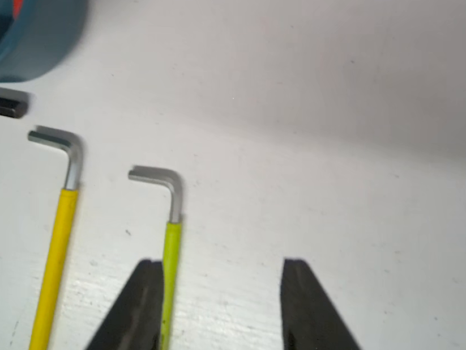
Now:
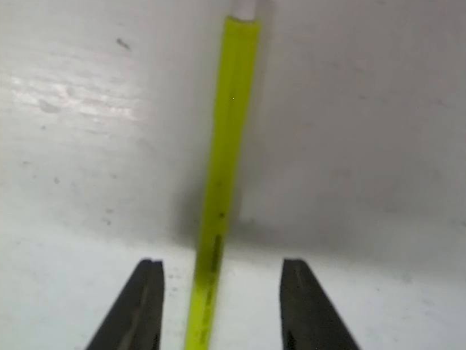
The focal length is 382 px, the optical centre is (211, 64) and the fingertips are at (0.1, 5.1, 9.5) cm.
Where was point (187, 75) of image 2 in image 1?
[153, 248]
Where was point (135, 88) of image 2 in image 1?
[130, 254]
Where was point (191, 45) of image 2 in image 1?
[154, 234]
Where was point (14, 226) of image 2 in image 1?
[66, 331]
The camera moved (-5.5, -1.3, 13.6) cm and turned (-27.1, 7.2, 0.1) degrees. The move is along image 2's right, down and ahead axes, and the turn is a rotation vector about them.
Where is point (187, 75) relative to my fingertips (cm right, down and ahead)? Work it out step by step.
In image 1: (153, 248)
Lens distortion: small
With the camera's turn undone = (153, 248) rotated by (27.1, -7.2, -0.1) degrees = (110, 57)
Shift in x = 110 - 187 = -77 px
Pixels from centre = 110 - 211 = -101 px
Depth = (focal length * move right - pixels from centre * move ahead) / shift = (382 * (-5.5) - (-101) * 13.6) / (-77) = (-2101 - (-1373.6)) / (-77) = -727.4 / (-77) = 9.4 cm
Right of the camera = (x - centre x) * depth / focal length = (187 - 211) * 9.4 / 382 = -0.6 cm
Down from the camera = (y - centre y) * depth / focal length = (75 - 64) * 9.4 / 382 = 0.3 cm
From the fingertips = (right, down, depth) - fingertips = (-0.6, 0.3, 9.4) - (0.1, 5.1, 9.5) = (-0.7, -4.8, -0.1) cm
Is that point where the fingertips would close? no
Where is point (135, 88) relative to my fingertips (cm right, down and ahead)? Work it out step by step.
In image 1: (130, 254)
Lens distortion: small
With the camera's turn undone = (130, 254) rotated by (27.1, -7.2, -0.1) degrees = (89, 62)
Shift in x = 89 - 135 = -46 px
Pixels from centre = 89 - 211 = -122 px
Depth = (focal length * move right - pixels from centre * move ahead) / shift = (382 * (-5.5) - (-122) * 13.6) / (-46) = (-2101 - (-1659.2)) / (-46) = -441.8 / (-46) = 9.6 cm
Right of the camera = (x - centre x) * depth / focal length = (135 - 211) * 9.6 / 382 = -1.9 cm
Down from the camera = (y - centre y) * depth / focal length = (88 - 64) * 9.6 / 382 = 0.6 cm
From the fingertips = (right, down, depth) - fingertips = (-1.9, 0.6, 9.6) - (0.1, 5.1, 9.5) = (-2.0, -4.5, 0.1) cm
Is that point where the fingertips would close? no
